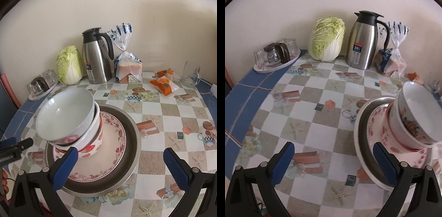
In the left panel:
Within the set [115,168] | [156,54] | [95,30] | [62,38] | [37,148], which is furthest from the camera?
[62,38]

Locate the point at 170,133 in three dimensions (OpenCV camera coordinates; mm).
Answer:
(175, 67, 245)

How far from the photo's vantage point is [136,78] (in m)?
0.434

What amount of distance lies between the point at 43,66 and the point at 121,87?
672 mm

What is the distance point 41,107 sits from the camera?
0.459 metres

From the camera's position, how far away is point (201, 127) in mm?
225

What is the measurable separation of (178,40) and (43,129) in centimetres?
63.6

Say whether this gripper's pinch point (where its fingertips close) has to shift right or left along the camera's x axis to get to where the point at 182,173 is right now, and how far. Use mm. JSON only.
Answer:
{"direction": "right", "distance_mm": 42}

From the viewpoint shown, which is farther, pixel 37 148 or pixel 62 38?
pixel 62 38

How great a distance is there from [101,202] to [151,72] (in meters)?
0.598

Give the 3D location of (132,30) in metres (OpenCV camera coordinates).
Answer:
(0.106, -0.399, 0.397)

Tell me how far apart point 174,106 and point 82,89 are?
0.309 m

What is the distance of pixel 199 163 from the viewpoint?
156mm

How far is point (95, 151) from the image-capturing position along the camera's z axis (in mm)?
195

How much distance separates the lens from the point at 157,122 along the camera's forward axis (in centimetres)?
28.2

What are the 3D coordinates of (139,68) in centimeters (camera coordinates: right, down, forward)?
(12.4, -17.0, 39.6)

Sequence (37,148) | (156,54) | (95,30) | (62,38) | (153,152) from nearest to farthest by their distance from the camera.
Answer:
(153,152)
(37,148)
(95,30)
(156,54)
(62,38)

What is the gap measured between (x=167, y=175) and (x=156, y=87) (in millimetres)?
339

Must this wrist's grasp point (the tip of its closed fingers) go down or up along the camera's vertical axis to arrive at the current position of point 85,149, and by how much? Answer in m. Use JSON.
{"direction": "down", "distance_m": 0.020}

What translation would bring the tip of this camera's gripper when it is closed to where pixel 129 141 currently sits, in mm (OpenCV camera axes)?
(26, 18, 71)

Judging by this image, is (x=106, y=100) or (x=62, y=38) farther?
(x=62, y=38)

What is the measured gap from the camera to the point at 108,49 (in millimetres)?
378

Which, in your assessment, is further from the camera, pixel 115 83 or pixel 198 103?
pixel 115 83

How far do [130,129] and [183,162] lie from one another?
0.156 meters

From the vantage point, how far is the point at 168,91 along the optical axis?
34.4 cm

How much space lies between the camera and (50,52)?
22.56 inches

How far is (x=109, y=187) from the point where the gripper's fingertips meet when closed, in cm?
8.5
